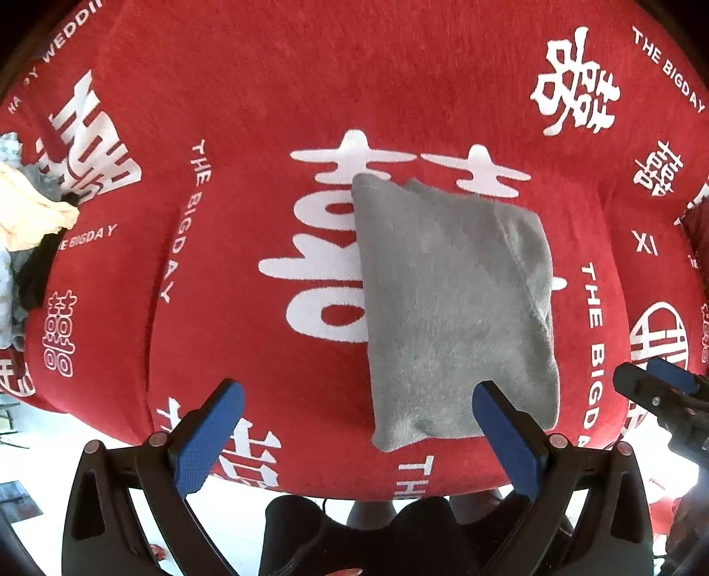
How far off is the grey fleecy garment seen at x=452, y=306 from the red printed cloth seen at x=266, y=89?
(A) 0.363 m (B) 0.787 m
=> A
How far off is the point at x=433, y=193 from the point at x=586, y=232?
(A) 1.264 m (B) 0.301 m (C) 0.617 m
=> B
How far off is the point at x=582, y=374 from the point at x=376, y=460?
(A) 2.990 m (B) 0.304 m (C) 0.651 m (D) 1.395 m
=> B
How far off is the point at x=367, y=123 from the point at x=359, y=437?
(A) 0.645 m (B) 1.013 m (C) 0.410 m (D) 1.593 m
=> C
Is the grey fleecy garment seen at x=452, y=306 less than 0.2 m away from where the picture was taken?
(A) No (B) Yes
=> A
